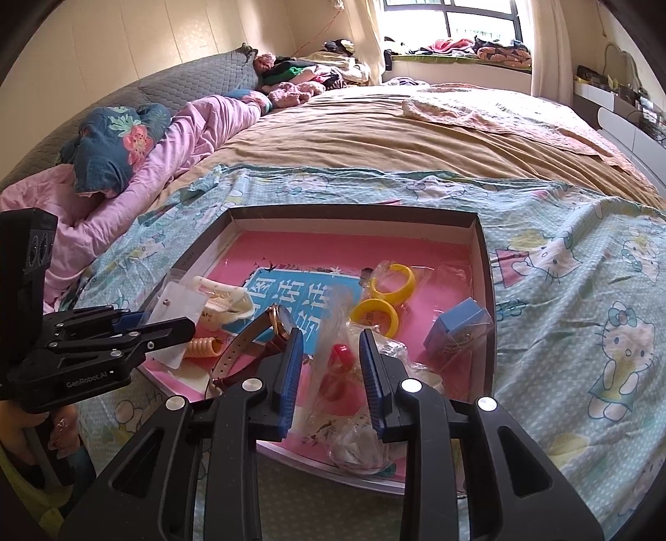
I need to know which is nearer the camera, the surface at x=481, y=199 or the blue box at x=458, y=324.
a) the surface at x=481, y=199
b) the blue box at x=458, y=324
b)
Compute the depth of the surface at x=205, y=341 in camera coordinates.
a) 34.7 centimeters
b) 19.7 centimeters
b)
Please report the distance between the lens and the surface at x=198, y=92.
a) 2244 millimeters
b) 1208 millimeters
b)
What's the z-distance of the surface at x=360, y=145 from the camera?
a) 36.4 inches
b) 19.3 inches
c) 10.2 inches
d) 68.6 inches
b)
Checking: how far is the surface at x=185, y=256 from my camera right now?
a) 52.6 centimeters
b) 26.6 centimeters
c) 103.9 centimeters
b)
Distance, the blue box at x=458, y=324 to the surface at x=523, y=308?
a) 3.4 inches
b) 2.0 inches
a)
